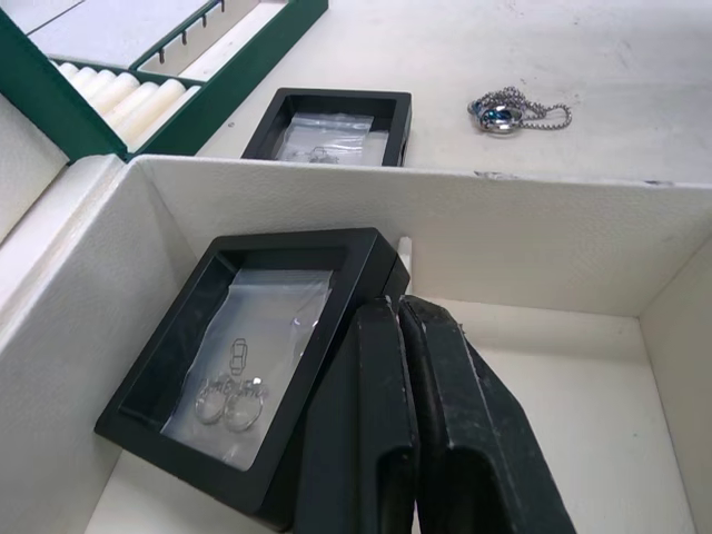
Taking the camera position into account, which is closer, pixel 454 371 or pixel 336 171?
pixel 454 371

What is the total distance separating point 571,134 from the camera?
0.212 m

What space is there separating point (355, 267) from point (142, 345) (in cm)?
7.4

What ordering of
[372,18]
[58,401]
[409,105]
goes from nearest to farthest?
[58,401]
[409,105]
[372,18]

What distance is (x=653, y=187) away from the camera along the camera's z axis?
0.345ft

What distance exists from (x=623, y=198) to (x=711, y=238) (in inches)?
1.12

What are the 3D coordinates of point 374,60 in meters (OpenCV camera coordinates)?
(0.012, -0.129, 0.273)

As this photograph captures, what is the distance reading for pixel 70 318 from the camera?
11.0 centimetres

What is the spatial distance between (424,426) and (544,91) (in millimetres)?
229

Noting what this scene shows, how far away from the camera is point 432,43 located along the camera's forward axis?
0.278 metres

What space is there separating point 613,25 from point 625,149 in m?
0.126

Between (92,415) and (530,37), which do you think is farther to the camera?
(530,37)

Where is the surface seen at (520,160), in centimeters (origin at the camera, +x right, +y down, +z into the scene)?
(7.7, -5.0, 20.4)

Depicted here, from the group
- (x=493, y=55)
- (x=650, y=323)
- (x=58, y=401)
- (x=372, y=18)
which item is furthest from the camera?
(x=372, y=18)

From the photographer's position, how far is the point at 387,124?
229 mm

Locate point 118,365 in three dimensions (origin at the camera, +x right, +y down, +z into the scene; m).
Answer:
(-0.068, 0.028, 0.125)

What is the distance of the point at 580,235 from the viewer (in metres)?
0.120

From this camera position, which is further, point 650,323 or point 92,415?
point 650,323

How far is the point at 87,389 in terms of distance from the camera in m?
0.115

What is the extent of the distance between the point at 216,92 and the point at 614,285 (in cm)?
21.9

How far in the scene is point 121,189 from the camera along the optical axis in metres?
0.125

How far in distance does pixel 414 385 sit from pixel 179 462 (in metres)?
0.069

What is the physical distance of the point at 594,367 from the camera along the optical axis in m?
0.134
